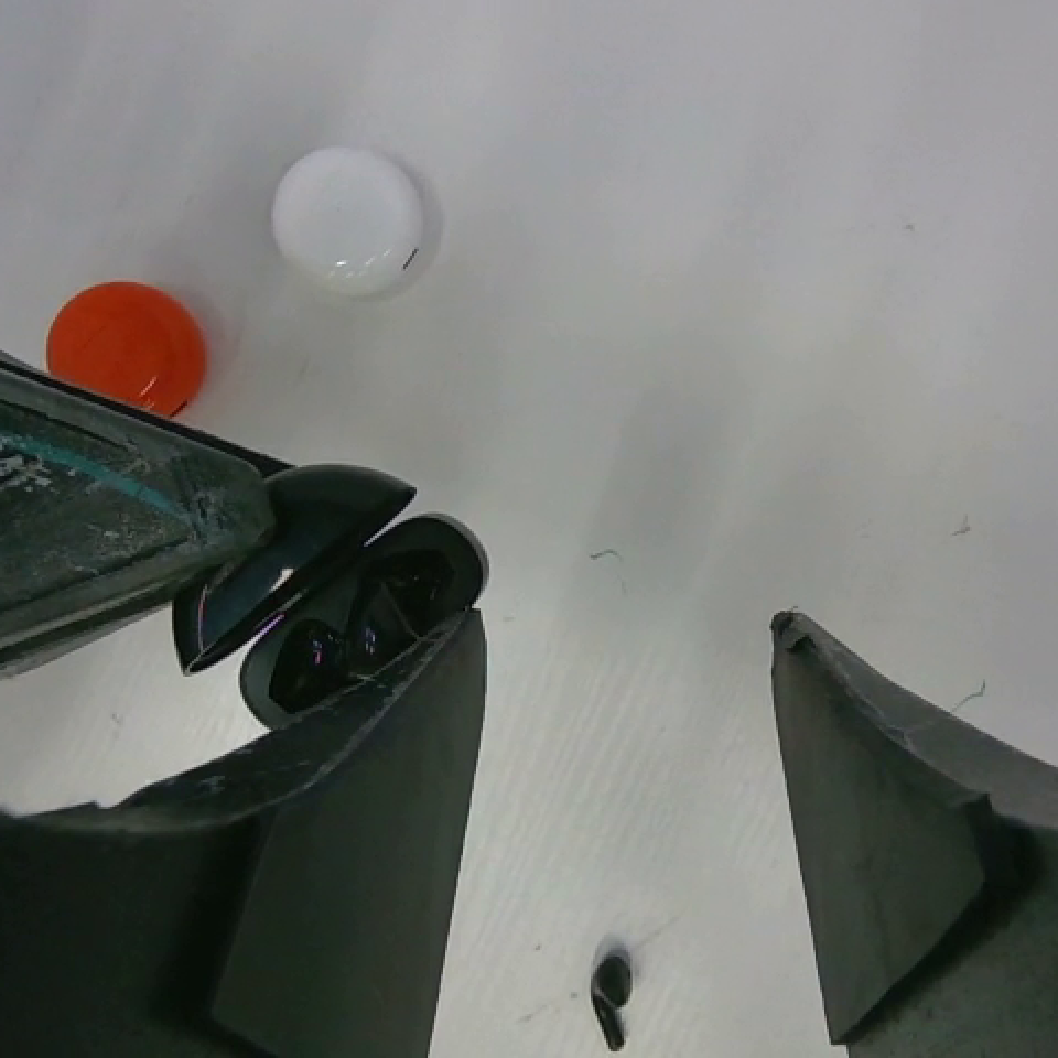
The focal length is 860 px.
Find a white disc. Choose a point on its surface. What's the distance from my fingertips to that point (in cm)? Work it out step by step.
Where the fingertips would meet: at (628, 629), depth ~ 14.9 cm
White disc: at (347, 210), depth ~ 27.9 cm
Ahead = object depth - fingertip depth = 27.9 - 14.9 = 13.0 cm
Right of the fingertips ~ -9.3 cm
Down from the fingertips ~ -12.2 cm
Distance = sqrt(ahead**2 + right**2 + down**2) = sqrt(13.0**2 + (-9.3)**2 + (-12.2)**2) = 20.1 cm
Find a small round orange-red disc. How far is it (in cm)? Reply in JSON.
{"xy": [122, 340], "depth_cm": 27.8}
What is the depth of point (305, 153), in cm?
29.7
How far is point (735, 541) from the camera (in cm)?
29.8
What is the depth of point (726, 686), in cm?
29.7
